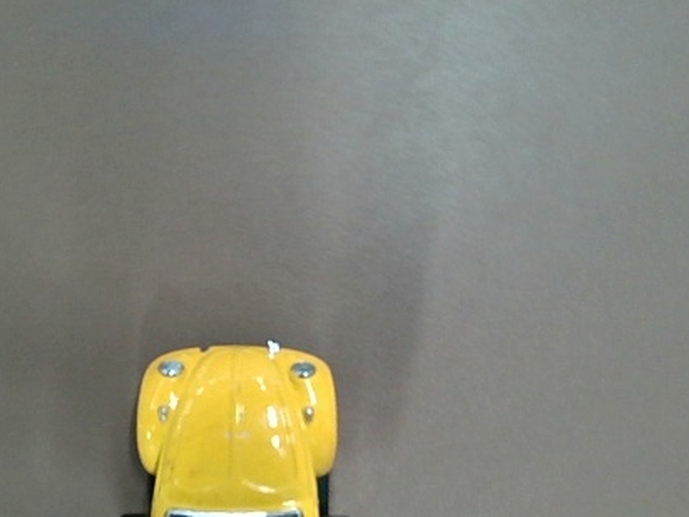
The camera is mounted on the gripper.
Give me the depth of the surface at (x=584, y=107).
~16.9 centimetres
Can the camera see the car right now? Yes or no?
yes
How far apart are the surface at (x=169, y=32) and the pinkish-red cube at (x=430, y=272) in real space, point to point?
no pinkish-red cube in this image
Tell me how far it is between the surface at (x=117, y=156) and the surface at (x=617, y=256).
~12.6 centimetres
